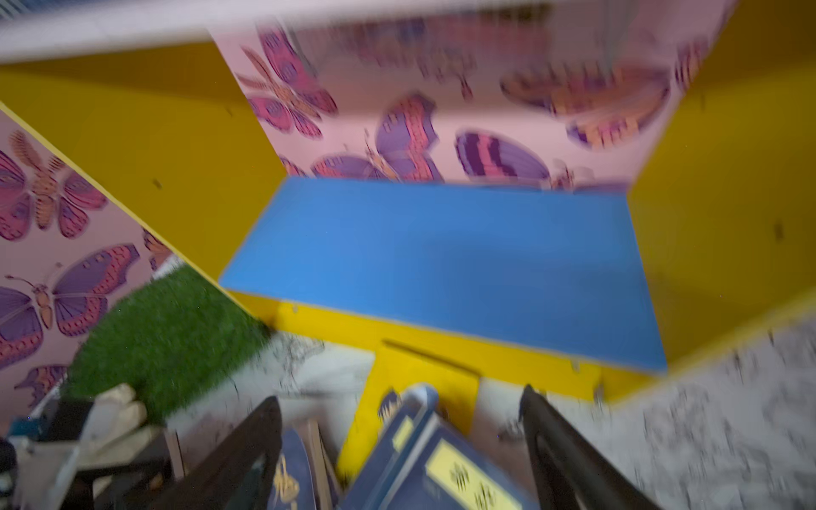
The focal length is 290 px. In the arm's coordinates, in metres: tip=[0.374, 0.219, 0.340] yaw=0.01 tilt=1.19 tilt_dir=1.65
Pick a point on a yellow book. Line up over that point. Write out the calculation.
Yellow book: at (403, 367)
Spot straight below the gripper: (443, 480)
Error right in the picture ~ -0.043 m
Error up in the picture ~ 0.119 m
Picture right, in the arm's axes = (cos(yaw), sin(yaw)) = (cos(0.01), sin(0.01)) = (1.000, 0.010)
Picture up, in the arm's axes = (-sin(yaw), cos(yaw)) = (-0.010, 1.000)
Move = error right * picture right + error up * picture up = -0.043 * (1.000, 0.010) + 0.119 * (-0.010, 1.000) = (-0.044, 0.119) m
New position = tip + move = (0.374, 0.219) + (-0.044, 0.119) = (0.330, 0.338) m
Distance to move = sqrt((-0.044)**2 + 0.119**2) = 0.127 m
Lined up to begin with (within 0.02 m)? 0.127 >= 0.02, so no
